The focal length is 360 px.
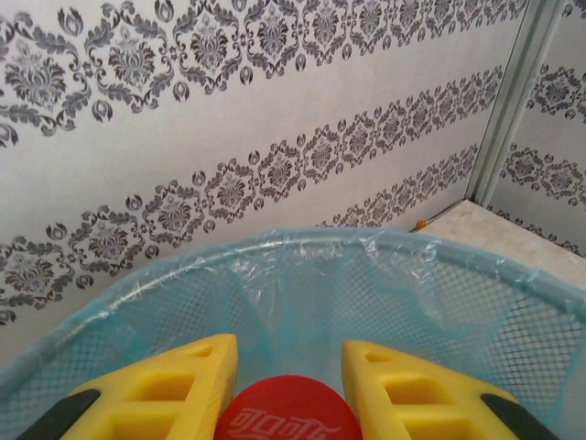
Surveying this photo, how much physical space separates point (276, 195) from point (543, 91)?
484mm

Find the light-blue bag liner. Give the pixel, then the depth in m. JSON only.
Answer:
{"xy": [302, 293], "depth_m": 0.194}

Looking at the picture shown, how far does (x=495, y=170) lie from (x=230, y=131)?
1.831 feet

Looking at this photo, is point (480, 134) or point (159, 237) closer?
point (159, 237)

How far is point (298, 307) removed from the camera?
0.651 ft

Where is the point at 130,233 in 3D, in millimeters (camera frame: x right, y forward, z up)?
(-135, 311, -9)

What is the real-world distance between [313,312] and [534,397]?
0.367 ft

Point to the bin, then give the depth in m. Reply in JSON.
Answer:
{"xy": [394, 240], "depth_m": 0.183}

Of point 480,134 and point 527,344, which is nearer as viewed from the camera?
point 527,344

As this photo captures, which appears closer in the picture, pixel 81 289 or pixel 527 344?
pixel 527 344

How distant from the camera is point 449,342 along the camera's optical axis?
7.62 inches

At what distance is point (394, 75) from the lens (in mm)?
419

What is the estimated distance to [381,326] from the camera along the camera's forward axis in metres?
0.202

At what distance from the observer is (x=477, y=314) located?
0.180 metres

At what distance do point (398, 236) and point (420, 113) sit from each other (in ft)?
1.199

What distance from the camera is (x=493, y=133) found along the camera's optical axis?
63.1cm

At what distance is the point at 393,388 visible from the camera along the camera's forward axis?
6.7cm

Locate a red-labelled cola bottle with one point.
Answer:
(286, 417)

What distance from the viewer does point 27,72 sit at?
0.216m

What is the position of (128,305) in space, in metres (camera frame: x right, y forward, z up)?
(-0.069, 0.155, -0.036)
